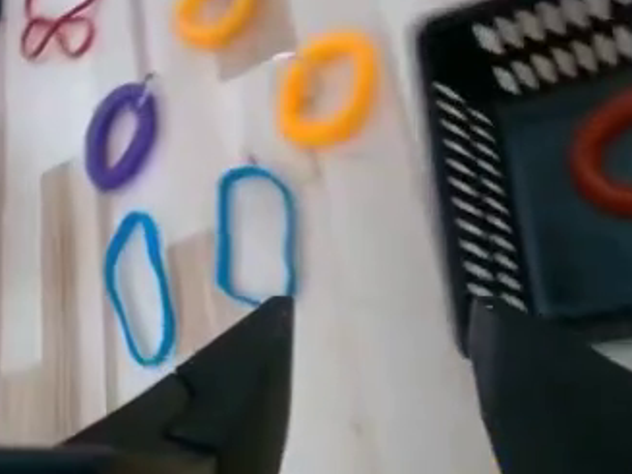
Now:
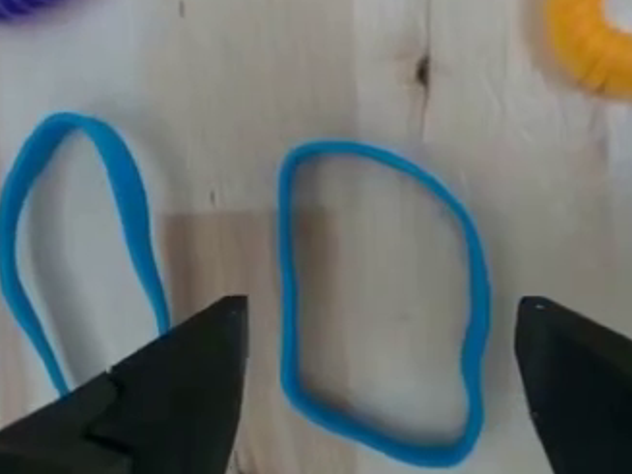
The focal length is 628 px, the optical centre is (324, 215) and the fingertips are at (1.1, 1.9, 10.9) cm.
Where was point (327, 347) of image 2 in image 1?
[232, 266]
